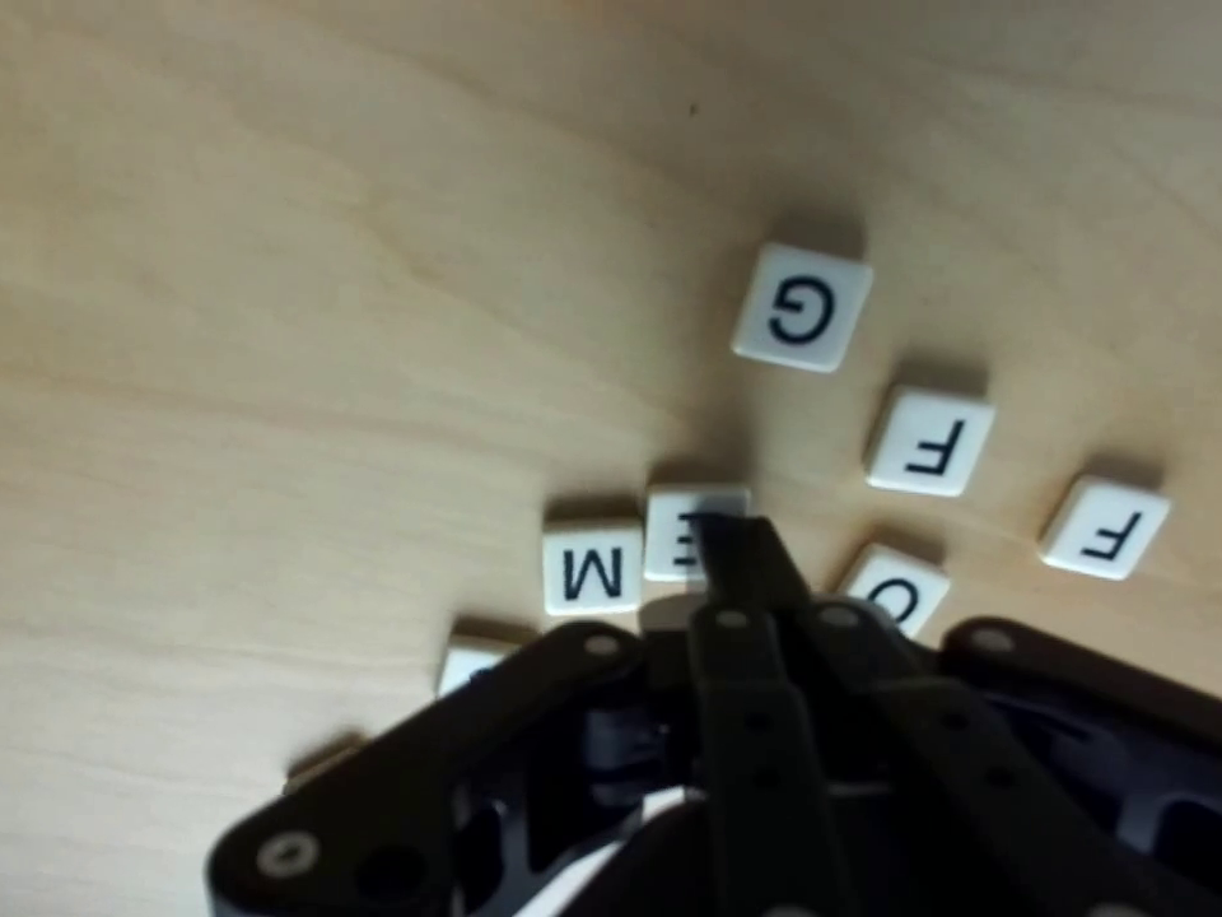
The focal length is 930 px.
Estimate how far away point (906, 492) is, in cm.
17.3
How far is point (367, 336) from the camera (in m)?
0.151
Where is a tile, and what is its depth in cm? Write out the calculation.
Location: (808, 288)
Edge pixels: (788, 366), (817, 252)
Size in the image = √((817 − 788)² + (366 − 252)²) = 118 px
Physical size ≈ 1.9 cm
Distance = focal length × physical size ÷ size in the image = 930 × 1.9 ÷ 118 = 15.0 cm
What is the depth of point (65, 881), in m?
0.202
